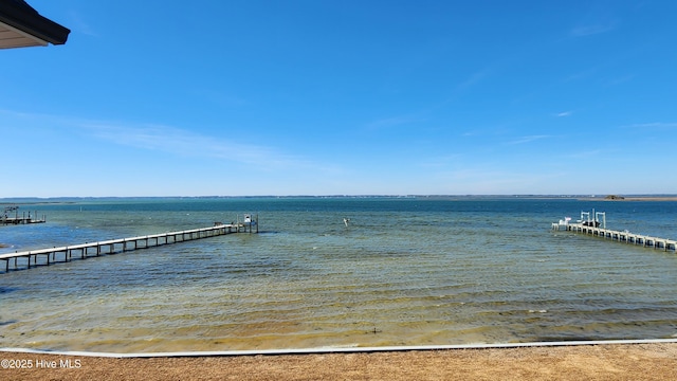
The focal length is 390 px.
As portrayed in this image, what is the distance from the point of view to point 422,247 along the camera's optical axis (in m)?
32.1

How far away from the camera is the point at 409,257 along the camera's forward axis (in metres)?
26.4

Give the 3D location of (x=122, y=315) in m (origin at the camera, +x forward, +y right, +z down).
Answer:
(13.02, -7.28, 4.22)

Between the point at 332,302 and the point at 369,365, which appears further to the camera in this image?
the point at 332,302

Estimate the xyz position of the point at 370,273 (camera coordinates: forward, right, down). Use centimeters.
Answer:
(2062, 172, 443)

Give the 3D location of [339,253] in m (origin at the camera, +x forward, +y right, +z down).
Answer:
(28.92, 0.04, 4.71)

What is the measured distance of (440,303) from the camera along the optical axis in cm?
1452

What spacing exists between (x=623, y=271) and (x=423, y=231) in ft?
86.9

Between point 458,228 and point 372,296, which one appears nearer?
point 372,296

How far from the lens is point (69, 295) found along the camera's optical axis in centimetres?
1642

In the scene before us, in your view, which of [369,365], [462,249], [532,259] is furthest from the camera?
[462,249]

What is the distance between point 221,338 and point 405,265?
574 inches

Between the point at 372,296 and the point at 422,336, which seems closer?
the point at 422,336

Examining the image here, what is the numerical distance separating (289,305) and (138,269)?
13.6 meters

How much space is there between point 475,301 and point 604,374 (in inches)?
313

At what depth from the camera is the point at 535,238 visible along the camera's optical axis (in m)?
38.9

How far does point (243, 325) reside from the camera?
11906 mm

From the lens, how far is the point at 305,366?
729cm

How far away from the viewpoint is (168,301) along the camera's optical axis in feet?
49.7

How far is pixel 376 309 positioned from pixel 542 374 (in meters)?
7.25

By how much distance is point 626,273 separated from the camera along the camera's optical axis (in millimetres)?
20984

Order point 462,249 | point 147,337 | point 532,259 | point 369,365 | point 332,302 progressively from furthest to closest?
point 462,249 > point 532,259 > point 332,302 > point 147,337 > point 369,365

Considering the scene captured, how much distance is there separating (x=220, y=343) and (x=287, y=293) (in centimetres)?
580
